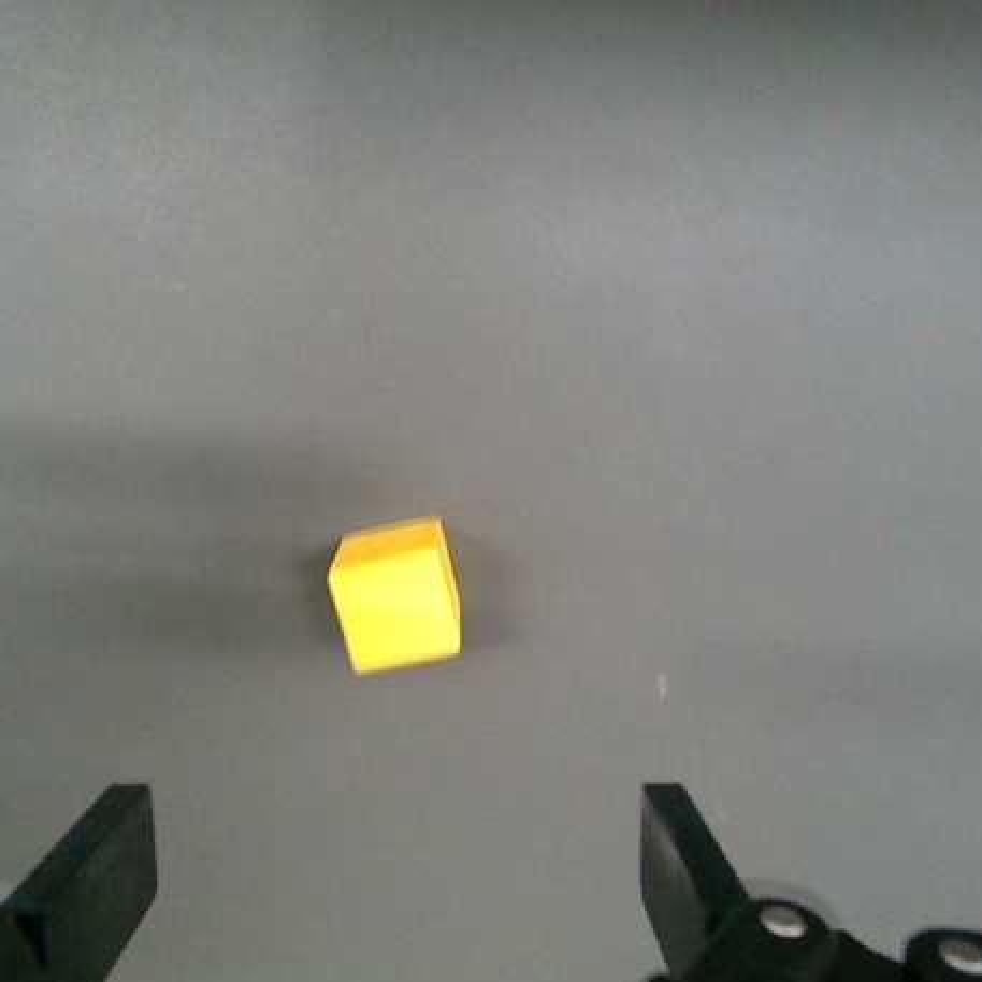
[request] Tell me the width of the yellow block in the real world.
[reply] About 52 millimeters.
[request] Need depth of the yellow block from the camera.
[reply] About 362 millimeters.
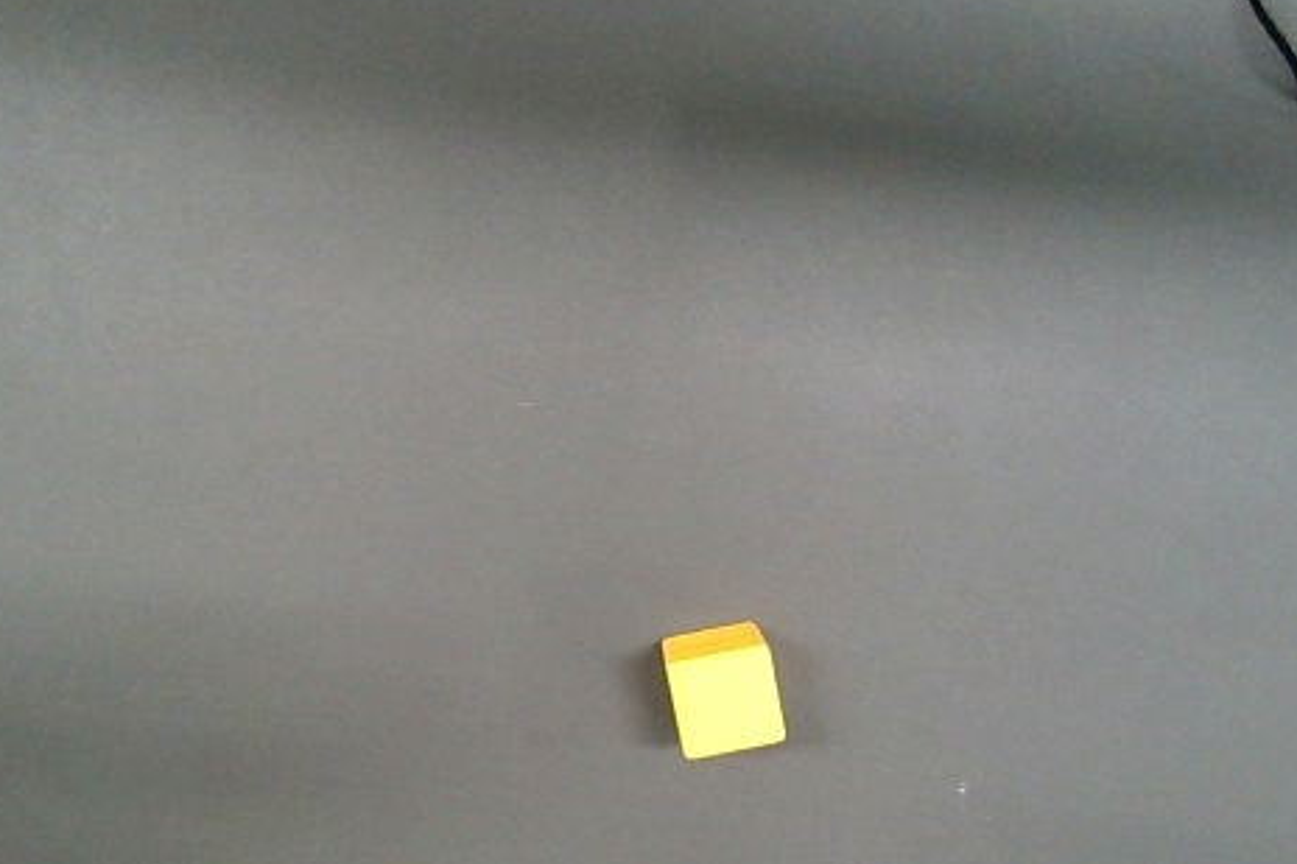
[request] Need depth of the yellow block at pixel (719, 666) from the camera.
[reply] About 518 millimeters.
